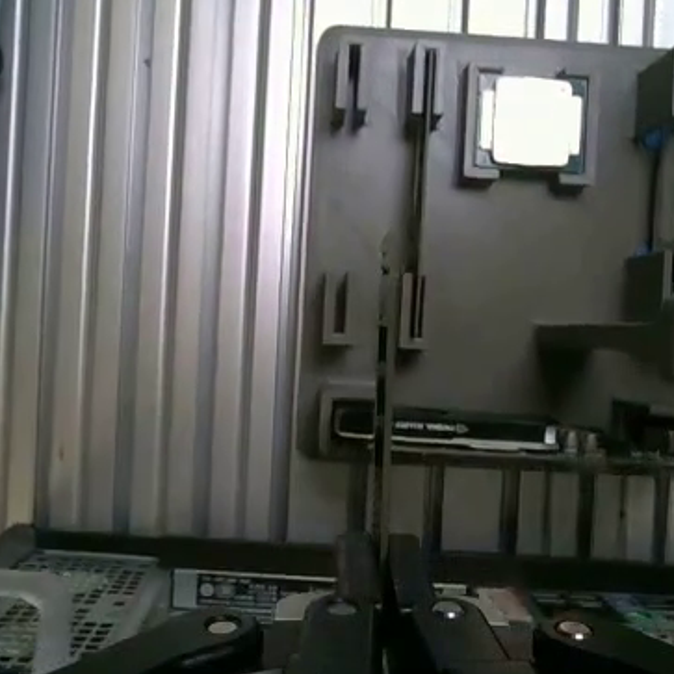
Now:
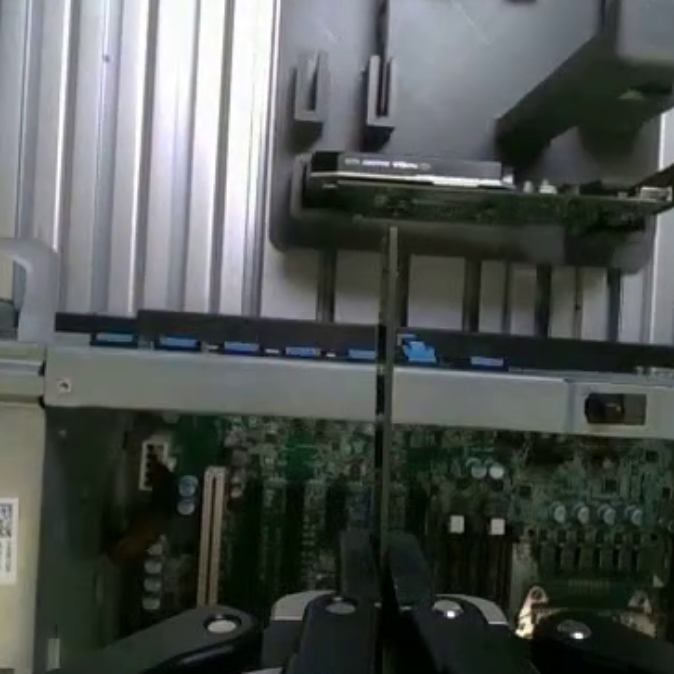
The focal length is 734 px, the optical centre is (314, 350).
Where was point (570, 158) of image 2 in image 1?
[616, 370]
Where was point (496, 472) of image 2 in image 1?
out of view
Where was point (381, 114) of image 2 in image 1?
[415, 335]
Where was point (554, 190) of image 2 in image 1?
[599, 445]
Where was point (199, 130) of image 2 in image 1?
[224, 339]
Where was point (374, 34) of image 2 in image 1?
[407, 237]
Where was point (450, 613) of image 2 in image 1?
on the gripper
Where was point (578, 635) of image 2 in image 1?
on the gripper
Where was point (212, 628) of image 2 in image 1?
on the gripper
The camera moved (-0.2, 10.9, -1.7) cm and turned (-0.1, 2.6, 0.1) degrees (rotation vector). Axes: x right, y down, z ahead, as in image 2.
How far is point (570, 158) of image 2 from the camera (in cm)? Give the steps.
Match in image 1: (616, 370)
Lens distortion: small
Corrected for the turn = (616, 370) rotated by (0.1, -2.6, -0.1) degrees = (578, 368)
Disparity in y = 368 - 158 = 210 px
Pixels from centre = 368 - 350 = 18 px
Depth = (focal length * move down - pixels from centre * move ahead) / disparity = (734 * 10.9 - 18 * (-1.7)) / 210 = (8000.6 - (-30.6)) / 210 = 8031.2 / 210 = 38.2 cm
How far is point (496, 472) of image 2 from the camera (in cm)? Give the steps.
Match in image 1: out of view, so can't triangulate
Depth by eye ≈ 37.0 cm
